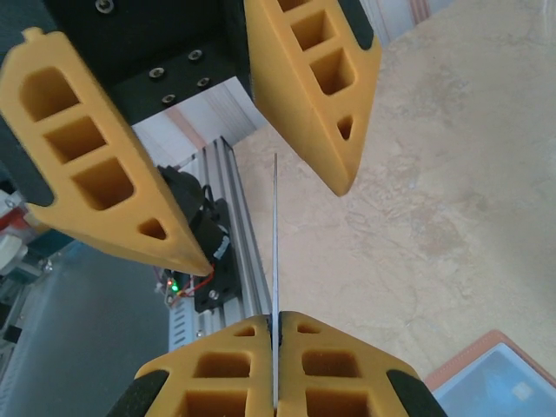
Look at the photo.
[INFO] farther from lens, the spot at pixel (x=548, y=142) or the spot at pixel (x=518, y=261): the spot at pixel (x=548, y=142)
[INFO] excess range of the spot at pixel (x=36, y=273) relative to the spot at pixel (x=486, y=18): 23 cm
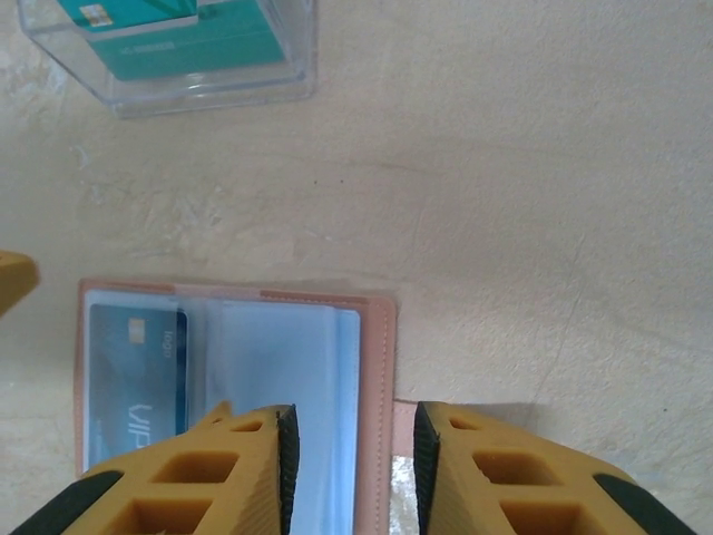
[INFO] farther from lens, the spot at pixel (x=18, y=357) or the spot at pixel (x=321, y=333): the spot at pixel (x=18, y=357)
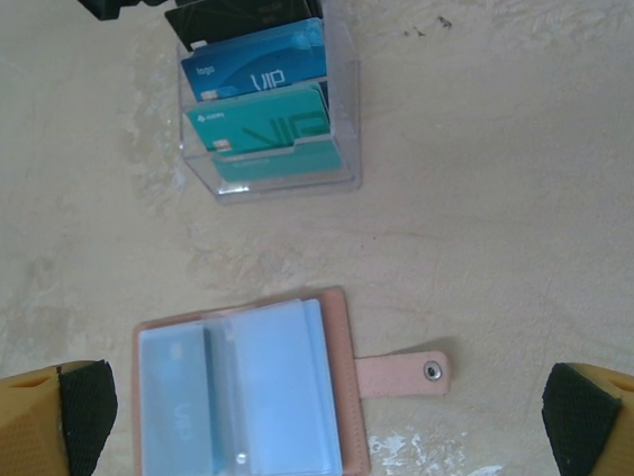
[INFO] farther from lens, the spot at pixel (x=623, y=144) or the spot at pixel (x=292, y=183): the spot at pixel (x=292, y=183)
